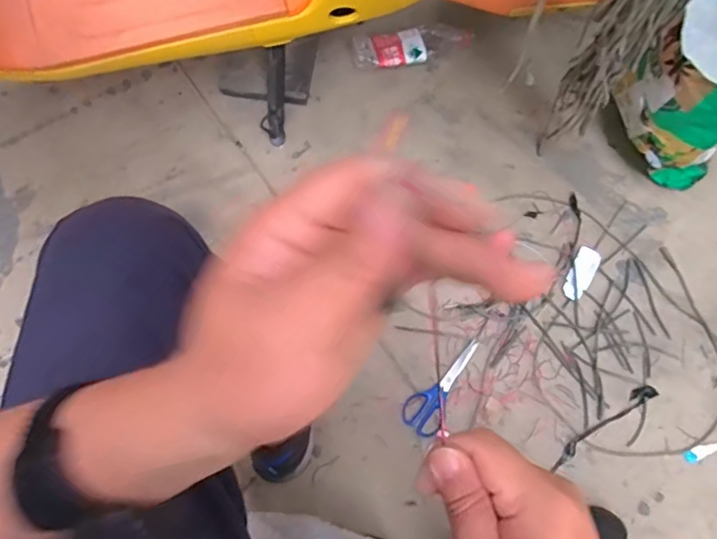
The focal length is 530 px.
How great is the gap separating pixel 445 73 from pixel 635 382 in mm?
609

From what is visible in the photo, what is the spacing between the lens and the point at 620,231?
2.902 ft

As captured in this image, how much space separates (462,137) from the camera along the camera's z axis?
92.7cm

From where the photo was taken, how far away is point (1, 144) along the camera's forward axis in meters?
0.924

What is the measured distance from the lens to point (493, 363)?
82.7cm

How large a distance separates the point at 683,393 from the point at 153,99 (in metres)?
1.014

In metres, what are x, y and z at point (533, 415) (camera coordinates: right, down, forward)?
(0.269, 0.224, 0.806)

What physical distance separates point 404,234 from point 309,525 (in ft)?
1.786

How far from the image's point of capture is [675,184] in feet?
2.974

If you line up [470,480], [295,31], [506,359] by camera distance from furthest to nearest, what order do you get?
1. [506,359]
2. [295,31]
3. [470,480]

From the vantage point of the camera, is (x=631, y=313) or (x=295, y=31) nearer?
(x=295, y=31)

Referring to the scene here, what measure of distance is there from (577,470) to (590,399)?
10.6cm

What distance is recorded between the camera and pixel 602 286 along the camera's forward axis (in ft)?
2.801

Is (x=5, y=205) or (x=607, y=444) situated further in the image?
(x=5, y=205)

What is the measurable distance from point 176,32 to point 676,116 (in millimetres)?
698

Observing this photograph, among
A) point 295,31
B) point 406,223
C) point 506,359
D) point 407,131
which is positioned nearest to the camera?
point 406,223

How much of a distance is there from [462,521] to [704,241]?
33.48 inches

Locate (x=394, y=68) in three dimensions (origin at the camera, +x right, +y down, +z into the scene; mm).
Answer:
(65, -357, 933)

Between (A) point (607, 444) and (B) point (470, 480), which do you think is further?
(A) point (607, 444)

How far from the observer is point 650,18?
1.766 ft

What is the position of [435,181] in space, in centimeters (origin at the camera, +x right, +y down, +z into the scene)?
(13.2, -14.9, 89.4)

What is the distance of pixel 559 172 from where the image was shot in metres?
0.912

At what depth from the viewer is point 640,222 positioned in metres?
0.885
